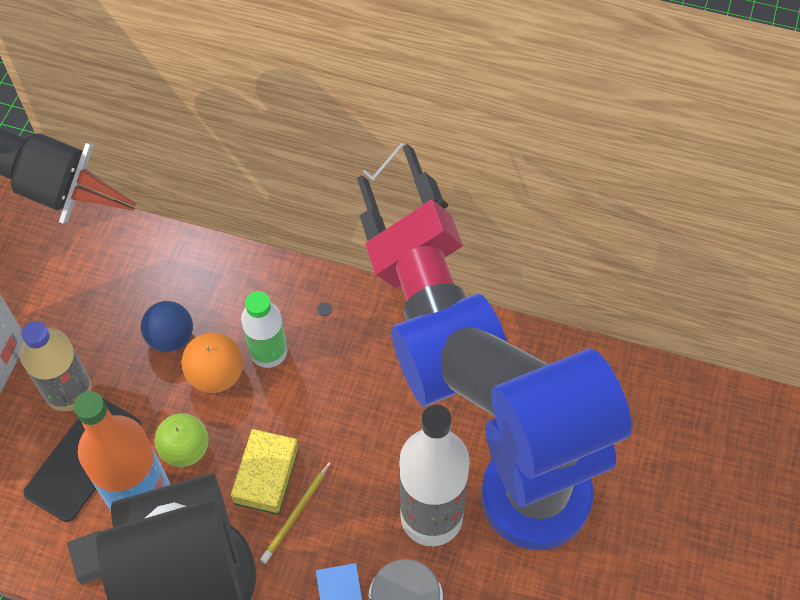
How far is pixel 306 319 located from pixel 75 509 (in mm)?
380

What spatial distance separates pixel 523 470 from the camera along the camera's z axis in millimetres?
1265

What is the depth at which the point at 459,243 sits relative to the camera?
1513 mm

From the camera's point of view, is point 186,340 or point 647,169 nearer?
point 186,340

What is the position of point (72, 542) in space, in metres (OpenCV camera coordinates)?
(-0.389, 0.288, 1.448)

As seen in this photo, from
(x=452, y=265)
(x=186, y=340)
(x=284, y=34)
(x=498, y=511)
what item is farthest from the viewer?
(x=452, y=265)

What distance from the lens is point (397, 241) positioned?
4.982 feet

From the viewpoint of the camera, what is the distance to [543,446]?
1.209m

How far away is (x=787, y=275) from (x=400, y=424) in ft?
2.134

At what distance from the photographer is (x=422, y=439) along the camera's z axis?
4.120 feet

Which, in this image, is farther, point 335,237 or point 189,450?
point 335,237

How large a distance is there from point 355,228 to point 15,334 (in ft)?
2.193

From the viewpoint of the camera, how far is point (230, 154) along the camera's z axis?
1979mm

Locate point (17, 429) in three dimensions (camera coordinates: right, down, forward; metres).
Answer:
(-0.485, 0.164, 1.545)

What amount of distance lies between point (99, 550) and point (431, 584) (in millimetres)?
389

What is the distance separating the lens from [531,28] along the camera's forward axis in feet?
4.951

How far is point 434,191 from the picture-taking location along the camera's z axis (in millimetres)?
1540
